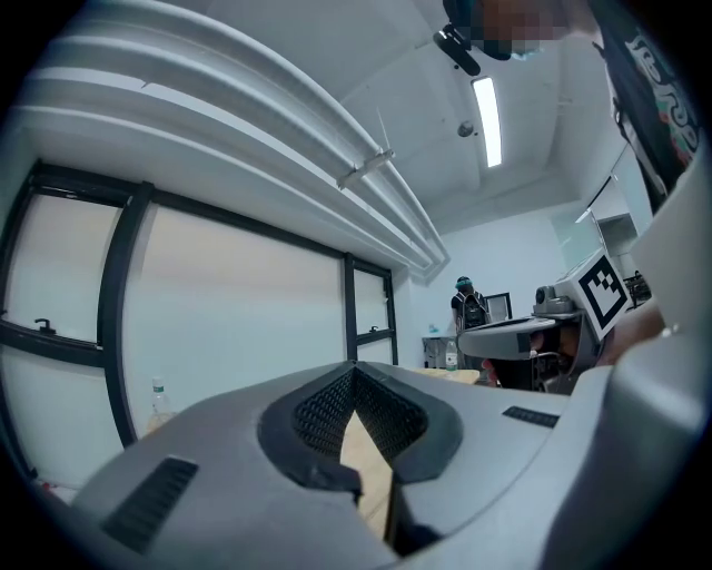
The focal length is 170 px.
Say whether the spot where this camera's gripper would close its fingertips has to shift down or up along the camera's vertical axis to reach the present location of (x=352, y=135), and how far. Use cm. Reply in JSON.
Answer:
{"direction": "up", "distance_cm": 81.9}

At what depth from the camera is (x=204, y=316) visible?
0.76m

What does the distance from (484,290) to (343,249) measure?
8.602 ft

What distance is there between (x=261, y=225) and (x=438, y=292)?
3096mm

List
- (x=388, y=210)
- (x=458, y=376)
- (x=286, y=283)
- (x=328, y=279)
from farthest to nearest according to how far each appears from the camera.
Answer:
(x=328, y=279), (x=388, y=210), (x=286, y=283), (x=458, y=376)

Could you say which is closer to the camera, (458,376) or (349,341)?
(458,376)

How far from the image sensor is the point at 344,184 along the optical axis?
1.04 meters

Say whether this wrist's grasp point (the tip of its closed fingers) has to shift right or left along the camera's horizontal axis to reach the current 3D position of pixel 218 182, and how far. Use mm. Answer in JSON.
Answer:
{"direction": "left", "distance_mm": 739}

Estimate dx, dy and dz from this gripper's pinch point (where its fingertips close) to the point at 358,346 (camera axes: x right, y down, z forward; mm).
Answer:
(26, 641, 1625)

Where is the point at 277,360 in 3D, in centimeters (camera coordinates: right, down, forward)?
(-55.4, 55.4, 106.8)

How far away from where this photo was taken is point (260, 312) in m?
1.05

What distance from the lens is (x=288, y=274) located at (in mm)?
1271

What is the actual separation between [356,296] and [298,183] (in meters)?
1.26

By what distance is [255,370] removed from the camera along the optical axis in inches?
36.57

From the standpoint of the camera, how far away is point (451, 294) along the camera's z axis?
9.594ft

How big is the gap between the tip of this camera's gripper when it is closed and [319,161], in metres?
1.10

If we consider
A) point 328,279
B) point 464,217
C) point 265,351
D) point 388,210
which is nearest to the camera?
point 265,351

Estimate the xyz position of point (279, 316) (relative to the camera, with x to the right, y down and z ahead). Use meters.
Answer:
(-0.554, 0.252, 1.152)

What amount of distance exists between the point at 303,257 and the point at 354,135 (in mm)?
999

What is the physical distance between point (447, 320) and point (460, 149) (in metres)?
2.92

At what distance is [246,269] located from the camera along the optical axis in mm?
1012

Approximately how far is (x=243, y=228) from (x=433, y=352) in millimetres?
2930

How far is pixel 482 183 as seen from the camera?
266.4cm

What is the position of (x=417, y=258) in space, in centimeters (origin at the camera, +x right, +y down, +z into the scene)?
(104.7, -39.7, 271.3)

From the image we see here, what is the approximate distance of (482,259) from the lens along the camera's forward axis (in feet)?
8.70

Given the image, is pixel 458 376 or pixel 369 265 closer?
pixel 458 376

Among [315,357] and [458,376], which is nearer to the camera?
[458,376]
